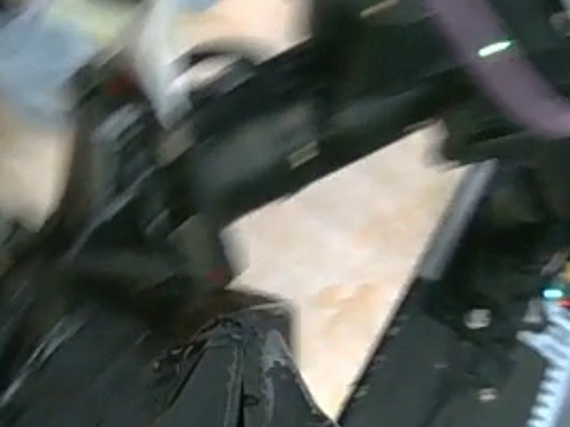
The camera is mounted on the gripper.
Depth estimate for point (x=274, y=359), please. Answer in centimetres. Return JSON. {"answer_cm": 12.9}
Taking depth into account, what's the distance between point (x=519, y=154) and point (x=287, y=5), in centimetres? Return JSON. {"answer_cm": 34.8}
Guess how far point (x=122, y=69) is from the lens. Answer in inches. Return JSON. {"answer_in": 13.9}
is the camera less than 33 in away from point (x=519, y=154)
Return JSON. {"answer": true}
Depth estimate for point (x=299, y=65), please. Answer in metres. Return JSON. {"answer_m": 0.370}
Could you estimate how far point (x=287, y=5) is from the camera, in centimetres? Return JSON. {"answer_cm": 71.2}
